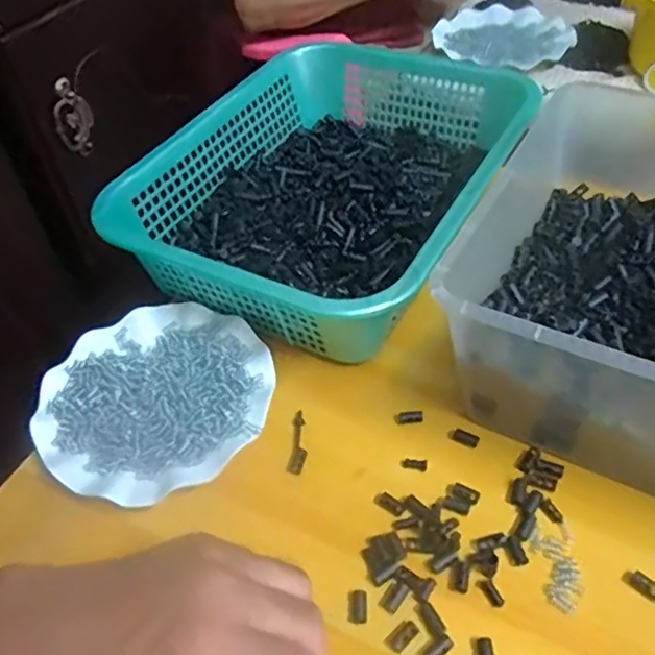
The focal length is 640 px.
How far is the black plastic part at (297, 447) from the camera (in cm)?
48.8
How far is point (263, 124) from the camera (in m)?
0.59
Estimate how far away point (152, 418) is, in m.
0.50
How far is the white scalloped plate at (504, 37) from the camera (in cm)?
90.2
